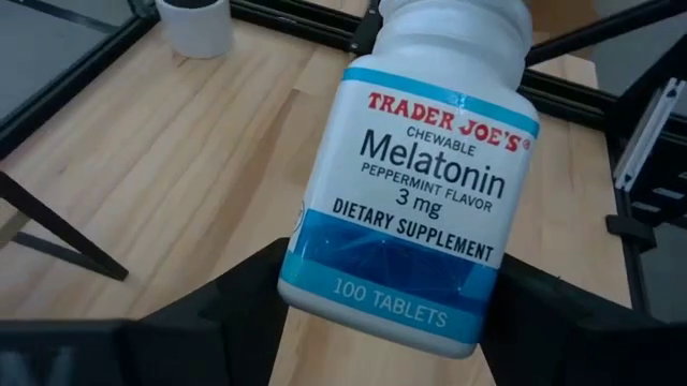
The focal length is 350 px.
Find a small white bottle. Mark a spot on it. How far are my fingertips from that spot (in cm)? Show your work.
Where the fingertips would meet: pixel (378, 256), depth: about 11.0 cm
Small white bottle: pixel (397, 246), depth: about 7.5 cm
Ahead = object depth - fingertip depth = 7.5 - 11.0 = -3.5 cm
Right of the fingertips: about 0.1 cm
Down from the fingertips: about -0.8 cm
Straight-line distance = sqrt(ahead^2 + right^2 + down^2) = sqrt((-3.5)^2 + 0.1^2 + (-0.8)^2) = 3.6 cm
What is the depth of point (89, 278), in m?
0.333
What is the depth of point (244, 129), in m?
0.453
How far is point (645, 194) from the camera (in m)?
0.590
